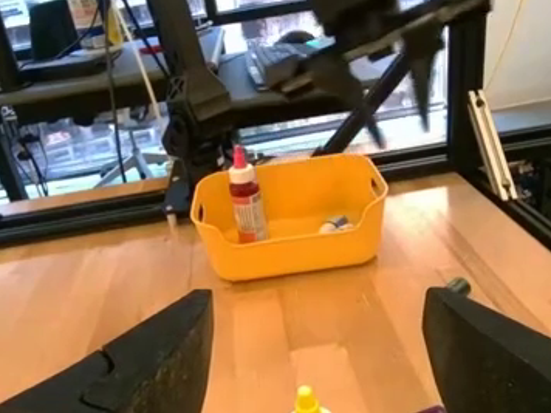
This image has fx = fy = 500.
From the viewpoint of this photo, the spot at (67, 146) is 3.181 m away.
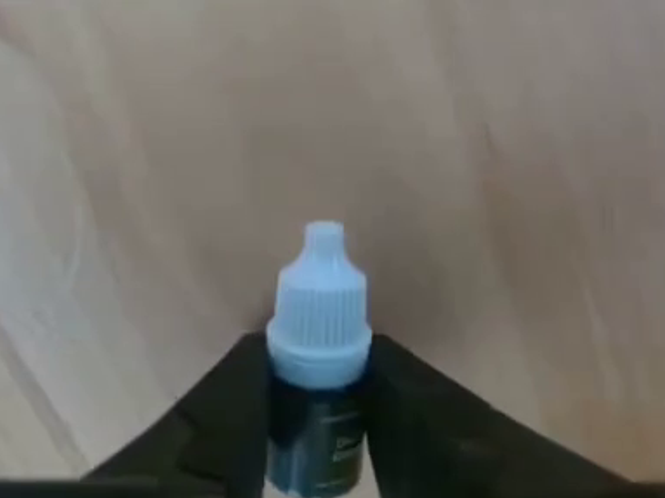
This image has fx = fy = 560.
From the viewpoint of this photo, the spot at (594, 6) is 0.085 m away.
